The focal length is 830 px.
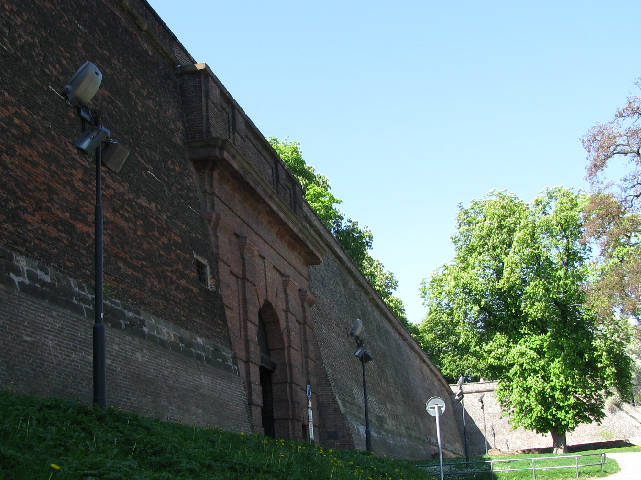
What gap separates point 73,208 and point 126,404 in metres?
2.93

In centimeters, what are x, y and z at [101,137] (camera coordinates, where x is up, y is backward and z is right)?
(119, -958, -254)

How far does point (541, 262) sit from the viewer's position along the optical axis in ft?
117

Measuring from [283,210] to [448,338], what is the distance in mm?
26624

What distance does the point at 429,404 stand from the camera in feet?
68.2

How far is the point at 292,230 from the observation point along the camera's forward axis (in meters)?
21.3

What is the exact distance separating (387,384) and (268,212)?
49.6 feet

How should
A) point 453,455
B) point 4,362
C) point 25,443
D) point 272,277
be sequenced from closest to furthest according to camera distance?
point 25,443 → point 4,362 → point 272,277 → point 453,455

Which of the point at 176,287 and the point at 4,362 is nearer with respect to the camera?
the point at 4,362

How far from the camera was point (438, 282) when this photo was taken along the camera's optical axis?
130 feet

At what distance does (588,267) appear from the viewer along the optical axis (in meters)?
32.0

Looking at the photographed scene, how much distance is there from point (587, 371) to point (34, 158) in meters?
27.7

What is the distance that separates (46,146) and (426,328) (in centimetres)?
3761

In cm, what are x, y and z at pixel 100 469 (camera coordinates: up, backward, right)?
(-148, -525, -142)

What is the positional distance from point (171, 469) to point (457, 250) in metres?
33.8

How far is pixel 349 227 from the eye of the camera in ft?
152

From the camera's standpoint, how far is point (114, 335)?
39.2 feet

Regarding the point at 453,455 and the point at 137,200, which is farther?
the point at 453,455

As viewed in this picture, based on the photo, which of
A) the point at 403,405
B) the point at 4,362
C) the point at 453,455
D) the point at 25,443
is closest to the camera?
the point at 25,443

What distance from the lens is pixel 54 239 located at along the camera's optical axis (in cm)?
1108

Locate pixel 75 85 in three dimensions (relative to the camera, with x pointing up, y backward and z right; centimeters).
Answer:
(171, -912, -270)

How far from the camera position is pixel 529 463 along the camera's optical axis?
100 ft
